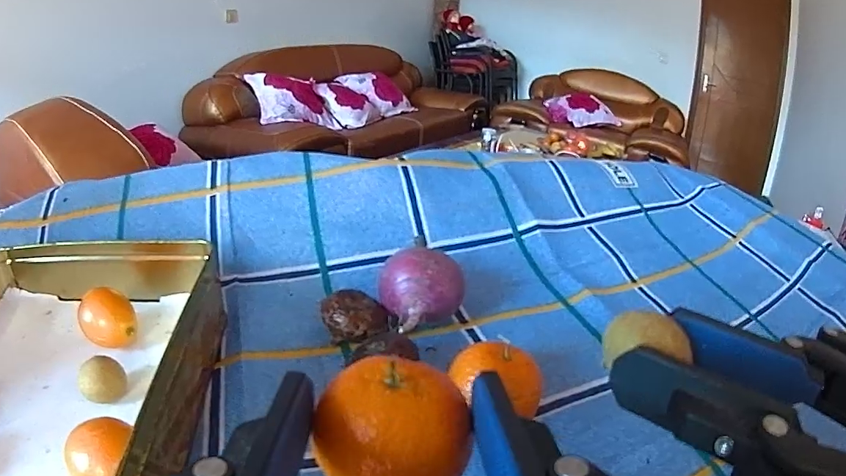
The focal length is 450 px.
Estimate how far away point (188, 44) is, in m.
2.223
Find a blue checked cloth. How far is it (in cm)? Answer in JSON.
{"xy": [552, 238], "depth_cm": 35.2}
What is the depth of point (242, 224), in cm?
32.3
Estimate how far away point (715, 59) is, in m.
2.865
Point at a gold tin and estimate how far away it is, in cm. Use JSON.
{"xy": [37, 255], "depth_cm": 25.3}
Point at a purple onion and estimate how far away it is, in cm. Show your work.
Location: (422, 287)
Edge pixels: (379, 298), (462, 273)
Apparent span = √((462 - 379)² + (298 - 273)²) = 87 px
Actual span ≈ 5.1 cm
Depth = focal length · actual span / apparent span = 450 · 5.1 / 87 = 26.4 cm
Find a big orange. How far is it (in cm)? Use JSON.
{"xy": [393, 432], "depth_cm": 10.4}
